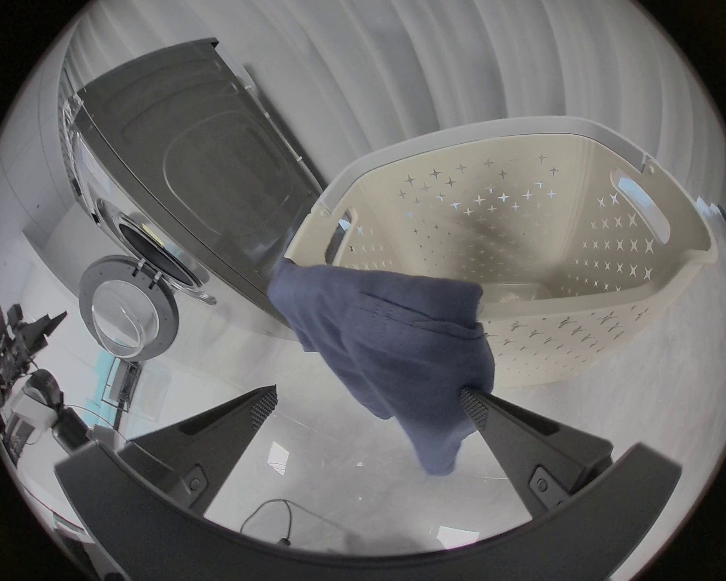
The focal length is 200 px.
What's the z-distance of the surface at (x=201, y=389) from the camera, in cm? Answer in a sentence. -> Measured from the camera, the surface at (x=201, y=389) is 70.5 cm away.
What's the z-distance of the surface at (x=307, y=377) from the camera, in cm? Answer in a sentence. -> The surface at (x=307, y=377) appears at a camera distance of 50.8 cm.
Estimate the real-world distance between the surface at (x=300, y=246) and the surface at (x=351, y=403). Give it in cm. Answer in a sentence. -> From the surface at (x=300, y=246) to the surface at (x=351, y=403) it is 38.2 cm.
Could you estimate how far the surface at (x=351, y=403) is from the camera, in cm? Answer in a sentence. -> The surface at (x=351, y=403) appears at a camera distance of 41.4 cm.
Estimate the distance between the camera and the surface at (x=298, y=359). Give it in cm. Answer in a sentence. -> The range from the camera to the surface at (x=298, y=359) is 55.9 cm.
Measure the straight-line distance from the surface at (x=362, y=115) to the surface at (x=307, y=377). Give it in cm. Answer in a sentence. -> Going straight from the surface at (x=362, y=115) to the surface at (x=307, y=377) covers 76.6 cm.
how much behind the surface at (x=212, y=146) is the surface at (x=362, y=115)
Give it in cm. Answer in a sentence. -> The depth gap between the surface at (x=212, y=146) and the farther surface at (x=362, y=115) is 18.2 cm.
